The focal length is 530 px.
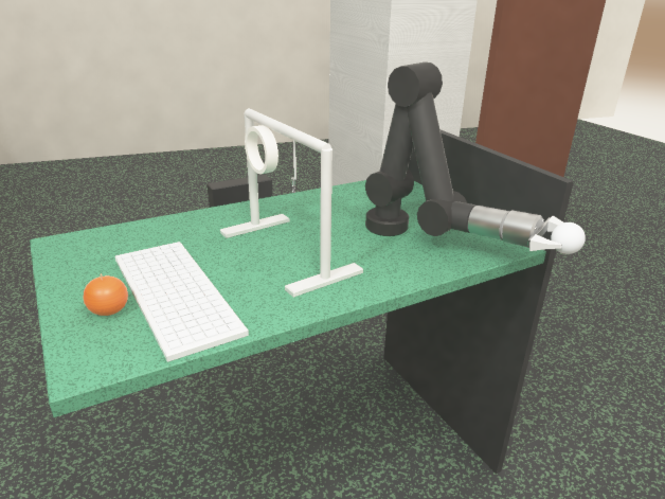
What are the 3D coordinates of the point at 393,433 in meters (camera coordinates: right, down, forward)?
(0.184, 0.557, 1.579)

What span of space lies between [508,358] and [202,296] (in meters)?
0.794

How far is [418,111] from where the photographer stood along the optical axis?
3.388 ft

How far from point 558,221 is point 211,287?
25.76 inches

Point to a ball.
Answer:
[569,237]

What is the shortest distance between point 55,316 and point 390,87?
2.411ft

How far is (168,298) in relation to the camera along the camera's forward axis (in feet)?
3.033

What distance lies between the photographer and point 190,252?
1.104 metres

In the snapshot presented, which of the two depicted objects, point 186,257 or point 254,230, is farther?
point 254,230

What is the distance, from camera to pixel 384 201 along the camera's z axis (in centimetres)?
115.0

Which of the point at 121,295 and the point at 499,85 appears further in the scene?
the point at 499,85

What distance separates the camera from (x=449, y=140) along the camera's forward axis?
133.9 centimetres

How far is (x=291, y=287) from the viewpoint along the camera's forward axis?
966 mm

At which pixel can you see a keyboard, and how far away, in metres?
(179, 301), 0.911 metres

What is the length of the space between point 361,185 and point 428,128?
1.456ft

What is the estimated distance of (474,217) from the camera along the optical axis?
1024 millimetres

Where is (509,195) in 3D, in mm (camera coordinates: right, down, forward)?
(404, -123, 1195)

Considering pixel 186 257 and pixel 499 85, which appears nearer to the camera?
pixel 186 257

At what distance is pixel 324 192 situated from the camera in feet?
2.997
